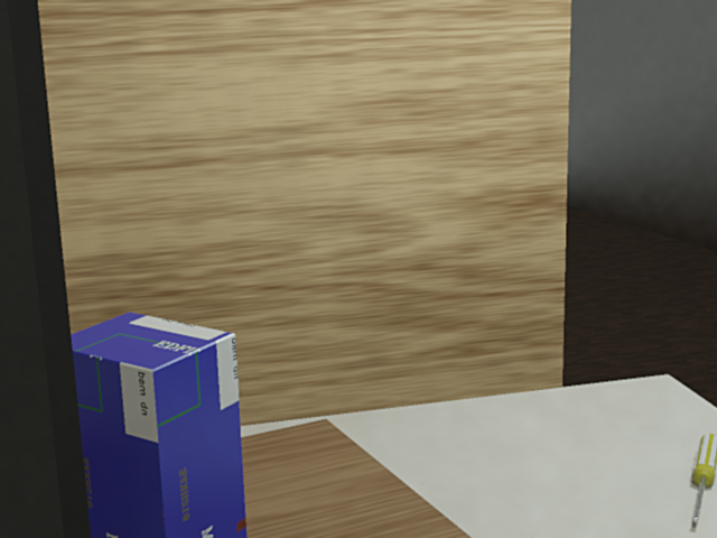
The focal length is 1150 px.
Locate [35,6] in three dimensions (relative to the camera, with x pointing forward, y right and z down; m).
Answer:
(0.341, -0.096, -0.078)

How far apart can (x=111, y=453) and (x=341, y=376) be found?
2.005ft

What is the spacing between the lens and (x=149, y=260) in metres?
1.141

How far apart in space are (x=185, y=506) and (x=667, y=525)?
332 mm

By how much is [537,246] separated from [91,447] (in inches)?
27.84

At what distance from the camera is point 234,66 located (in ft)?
3.651

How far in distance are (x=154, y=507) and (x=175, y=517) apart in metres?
0.013

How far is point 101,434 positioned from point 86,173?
527mm

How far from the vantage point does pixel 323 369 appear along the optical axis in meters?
1.217

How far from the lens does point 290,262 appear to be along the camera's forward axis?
1.178 meters

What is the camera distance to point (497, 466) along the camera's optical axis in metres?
0.857

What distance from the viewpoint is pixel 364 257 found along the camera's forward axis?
3.924ft

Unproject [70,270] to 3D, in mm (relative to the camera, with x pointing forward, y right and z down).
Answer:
(1124, -283, 2)

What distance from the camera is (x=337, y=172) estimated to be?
1165 mm

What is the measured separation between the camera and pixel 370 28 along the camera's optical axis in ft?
3.726

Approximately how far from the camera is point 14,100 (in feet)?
1.131

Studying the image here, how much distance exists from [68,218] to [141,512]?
0.546 metres

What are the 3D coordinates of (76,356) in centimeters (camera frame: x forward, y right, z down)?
(62.1, -15.2, 4.8)
